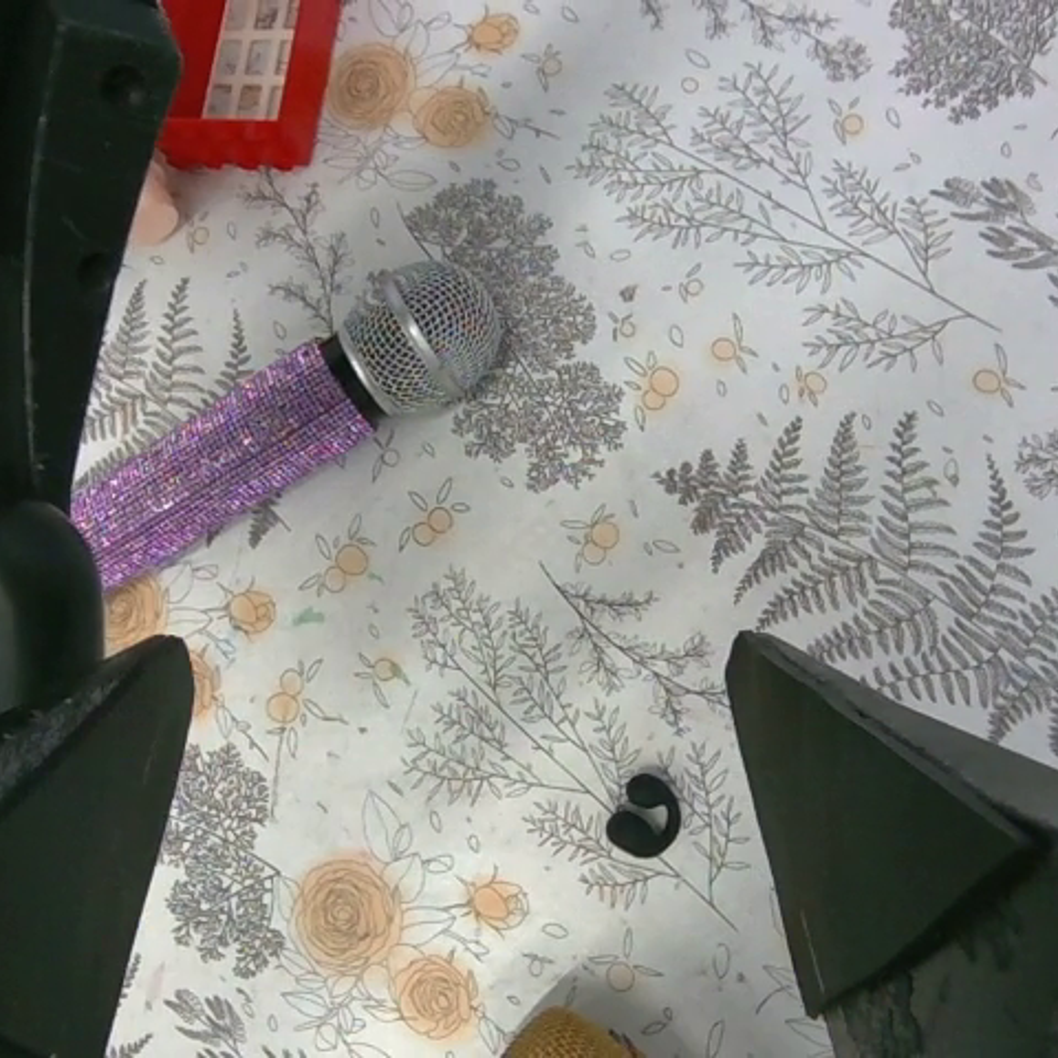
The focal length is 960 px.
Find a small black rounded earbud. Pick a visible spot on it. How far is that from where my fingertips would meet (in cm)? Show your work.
Where the fingertips would meet: pixel (457, 657), depth: about 14.9 cm
Small black rounded earbud: pixel (631, 832), depth: about 31.5 cm
Forward = object depth - fingertip depth = 31.5 - 14.9 = 16.6 cm
Right of the fingertips: about 5.7 cm
Down from the fingertips: about 7.8 cm
Distance = sqrt(forward^2 + right^2 + down^2) = sqrt(16.6^2 + 5.7^2 + 7.8^2) = 19.2 cm
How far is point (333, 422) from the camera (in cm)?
33.3
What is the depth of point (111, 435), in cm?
39.3
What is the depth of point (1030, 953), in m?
0.07
